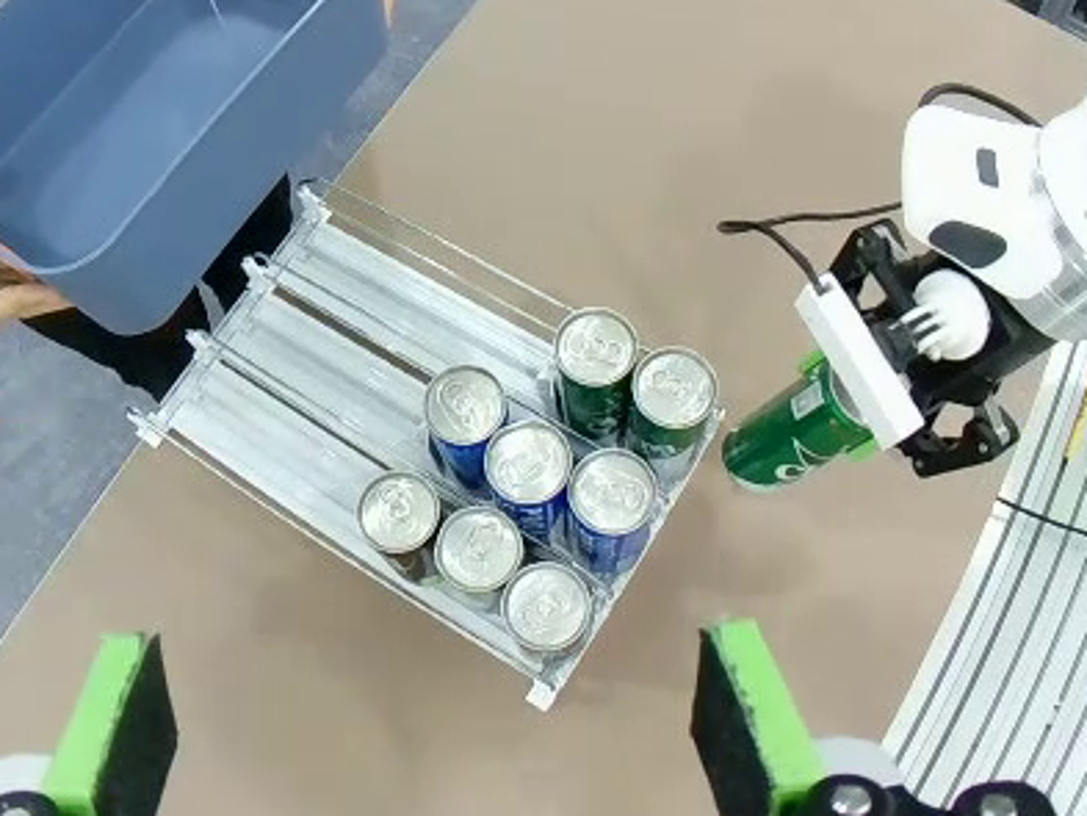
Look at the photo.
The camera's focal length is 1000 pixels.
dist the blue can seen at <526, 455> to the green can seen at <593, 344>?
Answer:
8.1 cm
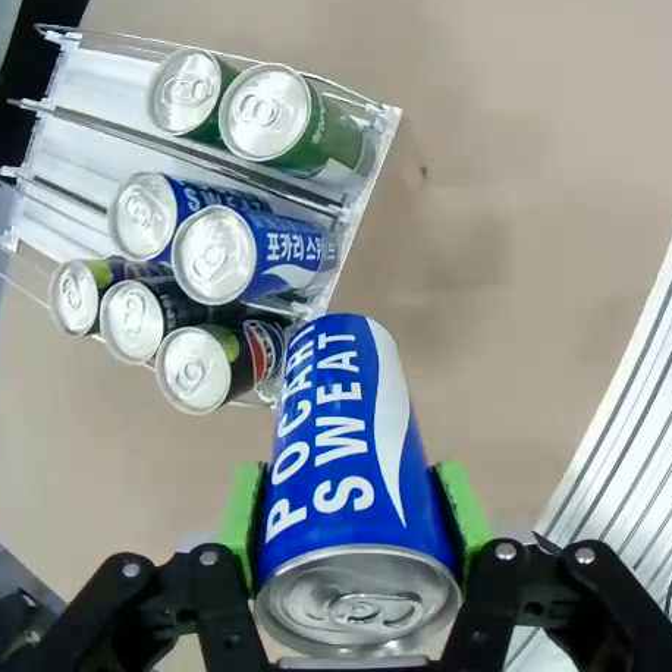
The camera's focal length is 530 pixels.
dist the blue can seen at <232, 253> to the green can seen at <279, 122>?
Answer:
7.1 cm
